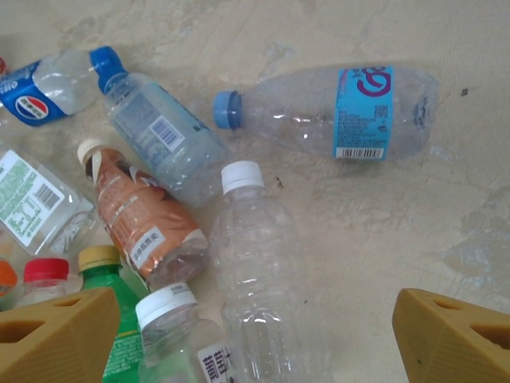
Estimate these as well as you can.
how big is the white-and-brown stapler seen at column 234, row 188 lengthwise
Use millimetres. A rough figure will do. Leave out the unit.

No white-and-brown stapler in view.

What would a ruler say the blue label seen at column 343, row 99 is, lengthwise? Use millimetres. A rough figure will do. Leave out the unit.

65

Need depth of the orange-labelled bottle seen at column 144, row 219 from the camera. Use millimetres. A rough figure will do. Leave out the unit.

220

